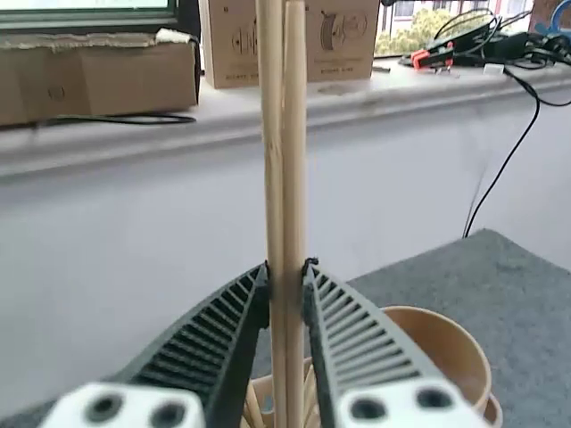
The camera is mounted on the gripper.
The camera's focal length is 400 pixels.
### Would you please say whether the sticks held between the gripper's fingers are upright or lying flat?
They are upright.

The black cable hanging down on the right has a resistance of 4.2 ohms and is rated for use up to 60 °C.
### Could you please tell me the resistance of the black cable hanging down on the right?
The cable's resistance is 4.2 ohms.

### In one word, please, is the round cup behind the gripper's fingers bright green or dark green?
Tan

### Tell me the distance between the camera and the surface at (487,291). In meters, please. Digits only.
0.530

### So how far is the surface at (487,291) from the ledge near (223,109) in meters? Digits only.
0.416

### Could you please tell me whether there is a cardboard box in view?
Yes, there is a cardboard box in view.

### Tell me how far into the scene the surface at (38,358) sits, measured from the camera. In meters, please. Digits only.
0.377

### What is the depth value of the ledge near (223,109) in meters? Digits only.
0.338

